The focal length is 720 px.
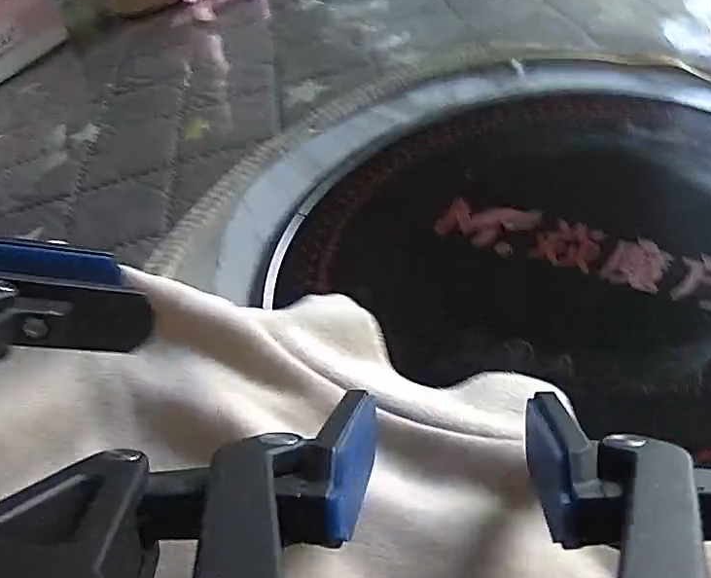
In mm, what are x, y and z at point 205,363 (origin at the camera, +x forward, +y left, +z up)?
(199, 42, -21)

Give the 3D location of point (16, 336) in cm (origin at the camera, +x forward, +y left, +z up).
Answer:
(16.3, 8.4, -1.3)

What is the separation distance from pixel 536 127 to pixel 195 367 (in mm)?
194

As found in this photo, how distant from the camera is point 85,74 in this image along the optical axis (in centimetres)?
46.8

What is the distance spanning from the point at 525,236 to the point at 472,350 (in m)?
0.058

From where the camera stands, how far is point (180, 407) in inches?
7.22

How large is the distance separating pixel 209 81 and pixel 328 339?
10.04 inches

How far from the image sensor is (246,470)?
0.090 meters

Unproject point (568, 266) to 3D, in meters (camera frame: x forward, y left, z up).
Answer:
(0.246, -0.075, 0.008)

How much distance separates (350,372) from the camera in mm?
186

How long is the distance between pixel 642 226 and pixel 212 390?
0.545 ft

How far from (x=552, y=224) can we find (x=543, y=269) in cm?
2.6

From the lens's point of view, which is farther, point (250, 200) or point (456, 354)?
point (250, 200)

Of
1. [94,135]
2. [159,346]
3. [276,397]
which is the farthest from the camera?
[94,135]

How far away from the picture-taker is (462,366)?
0.223m

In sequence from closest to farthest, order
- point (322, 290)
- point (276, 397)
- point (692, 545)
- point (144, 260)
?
point (692, 545)
point (276, 397)
point (322, 290)
point (144, 260)

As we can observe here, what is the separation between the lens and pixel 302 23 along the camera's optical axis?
450 millimetres

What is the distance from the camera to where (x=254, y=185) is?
1.044 feet

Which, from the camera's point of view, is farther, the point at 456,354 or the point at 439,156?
the point at 439,156

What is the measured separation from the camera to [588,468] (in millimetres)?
94

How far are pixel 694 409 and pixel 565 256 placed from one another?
0.257 feet

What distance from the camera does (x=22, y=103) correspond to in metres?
0.453

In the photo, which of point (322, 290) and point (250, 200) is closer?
point (322, 290)
